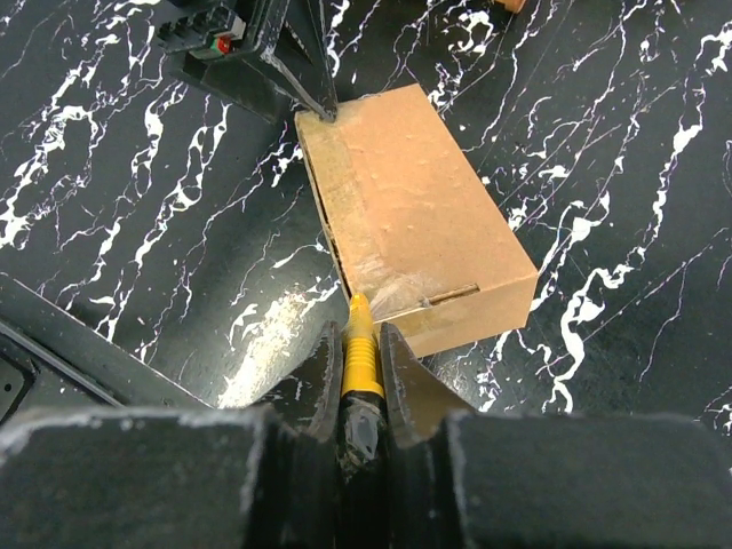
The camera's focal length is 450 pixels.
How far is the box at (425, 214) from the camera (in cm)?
24.4
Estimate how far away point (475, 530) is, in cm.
3.2
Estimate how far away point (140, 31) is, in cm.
41.2
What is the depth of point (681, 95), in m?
0.35
